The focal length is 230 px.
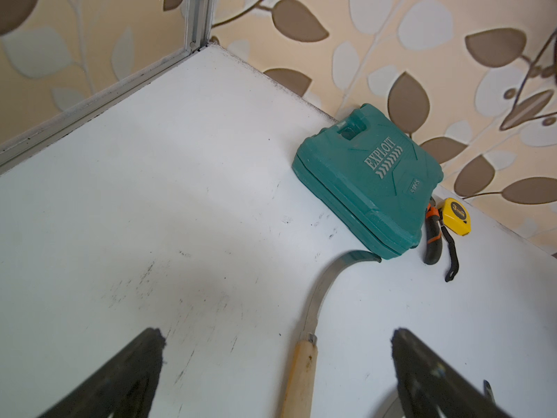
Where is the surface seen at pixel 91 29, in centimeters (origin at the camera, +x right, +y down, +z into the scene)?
(-22.9, -20.6, 28.3)

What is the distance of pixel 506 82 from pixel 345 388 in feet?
1.672

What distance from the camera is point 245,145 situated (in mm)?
341

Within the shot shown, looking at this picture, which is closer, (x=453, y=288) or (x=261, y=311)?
(x=261, y=311)

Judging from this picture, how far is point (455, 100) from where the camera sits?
430mm

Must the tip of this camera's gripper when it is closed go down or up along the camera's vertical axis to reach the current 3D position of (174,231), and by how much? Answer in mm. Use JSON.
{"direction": "up", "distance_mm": 29}

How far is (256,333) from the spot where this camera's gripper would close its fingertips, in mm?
136

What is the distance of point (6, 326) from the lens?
15.9cm

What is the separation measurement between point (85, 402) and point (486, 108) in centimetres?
60.3

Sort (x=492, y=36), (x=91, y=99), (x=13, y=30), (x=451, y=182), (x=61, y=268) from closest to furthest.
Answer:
1. (x=61, y=268)
2. (x=13, y=30)
3. (x=91, y=99)
4. (x=492, y=36)
5. (x=451, y=182)

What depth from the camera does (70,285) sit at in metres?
0.183

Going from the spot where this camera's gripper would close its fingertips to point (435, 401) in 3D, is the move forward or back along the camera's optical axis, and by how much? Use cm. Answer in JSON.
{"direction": "back", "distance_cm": 2.4}

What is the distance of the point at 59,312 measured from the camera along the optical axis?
6.80 inches

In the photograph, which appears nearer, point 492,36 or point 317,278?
point 317,278

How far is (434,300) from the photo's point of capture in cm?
32.6

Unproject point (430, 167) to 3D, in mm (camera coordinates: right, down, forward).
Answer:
(265, -69, 409)

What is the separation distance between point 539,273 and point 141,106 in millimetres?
775

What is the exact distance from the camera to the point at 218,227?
0.842 ft

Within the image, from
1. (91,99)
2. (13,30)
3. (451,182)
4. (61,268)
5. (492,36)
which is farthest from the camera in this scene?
(451,182)

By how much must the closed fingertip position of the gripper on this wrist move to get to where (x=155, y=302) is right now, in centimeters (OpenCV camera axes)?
(-10.5, 2.5, 10.3)

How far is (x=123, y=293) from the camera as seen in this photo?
193mm

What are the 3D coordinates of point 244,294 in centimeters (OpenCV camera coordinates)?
(-3.4, 7.9, 23.0)

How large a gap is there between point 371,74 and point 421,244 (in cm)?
30.4

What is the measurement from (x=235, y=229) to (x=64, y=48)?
0.276 m

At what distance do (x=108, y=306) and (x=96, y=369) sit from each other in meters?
0.040

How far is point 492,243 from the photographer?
1.539 feet

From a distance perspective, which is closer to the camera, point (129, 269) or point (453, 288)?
point (129, 269)
